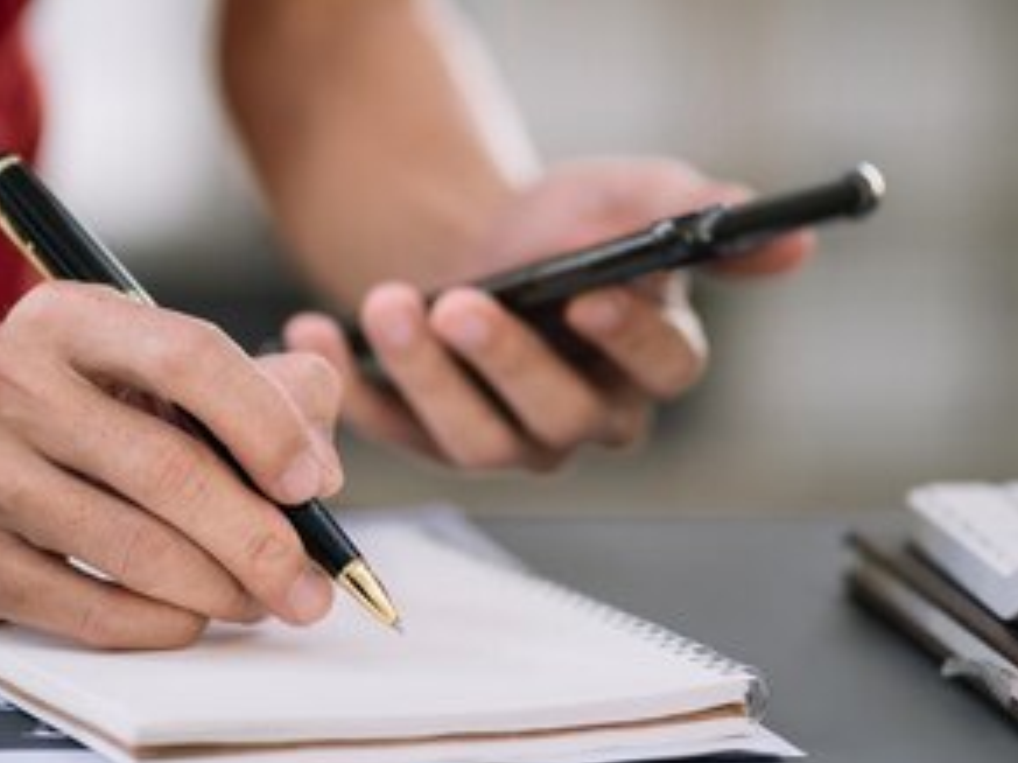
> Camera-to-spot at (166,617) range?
102.7 centimetres
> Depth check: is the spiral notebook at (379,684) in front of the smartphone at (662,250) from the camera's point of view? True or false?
true
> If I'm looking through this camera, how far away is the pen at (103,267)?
110.6 centimetres
